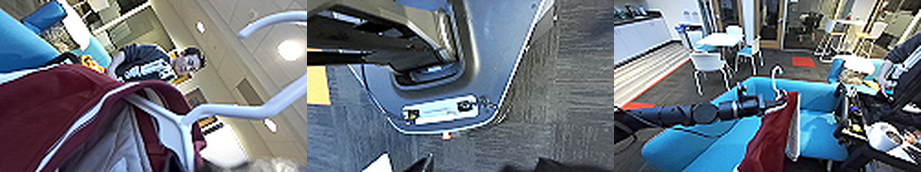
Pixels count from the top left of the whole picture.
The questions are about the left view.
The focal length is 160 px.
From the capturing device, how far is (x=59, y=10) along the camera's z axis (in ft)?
4.874

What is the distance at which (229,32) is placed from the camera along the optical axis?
2517mm

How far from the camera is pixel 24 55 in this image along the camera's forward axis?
2.700 ft

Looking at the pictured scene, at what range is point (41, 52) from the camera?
2.930 feet

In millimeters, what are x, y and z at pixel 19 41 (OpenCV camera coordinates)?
(-636, -238, 783)

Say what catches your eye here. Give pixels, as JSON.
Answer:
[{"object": "hanger", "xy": [214, 112]}]

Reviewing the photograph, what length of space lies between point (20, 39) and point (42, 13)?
2.815ft

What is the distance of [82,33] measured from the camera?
173.3 cm

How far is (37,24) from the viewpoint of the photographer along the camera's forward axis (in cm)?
145.3

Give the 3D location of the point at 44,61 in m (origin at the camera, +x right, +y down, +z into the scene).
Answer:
(-0.602, -0.165, 0.921)

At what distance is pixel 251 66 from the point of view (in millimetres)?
2354

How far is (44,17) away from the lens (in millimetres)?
1452
